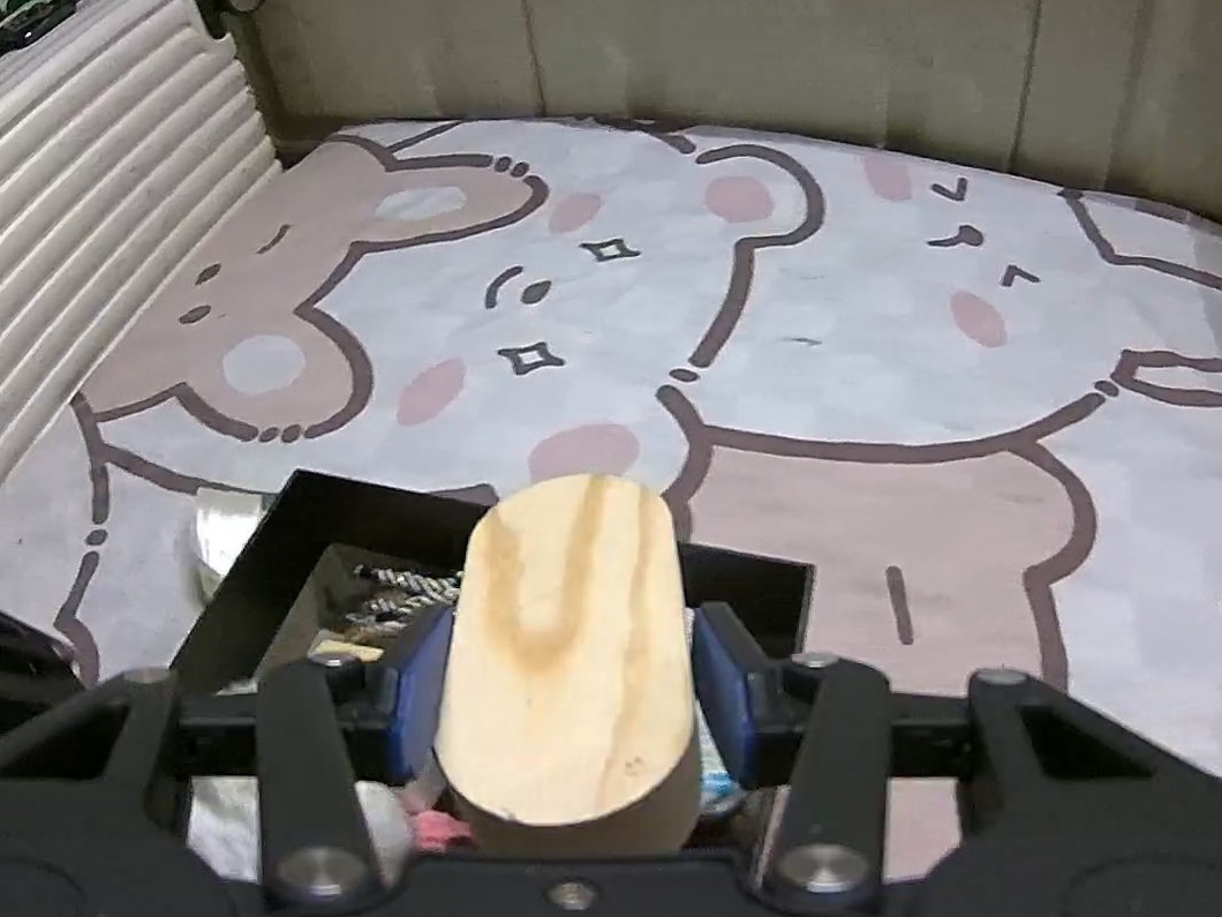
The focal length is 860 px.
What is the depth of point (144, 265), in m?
0.518
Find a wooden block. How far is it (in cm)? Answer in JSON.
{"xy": [564, 743], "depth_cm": 10.0}
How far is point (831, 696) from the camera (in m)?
0.083
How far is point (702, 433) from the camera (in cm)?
39.7
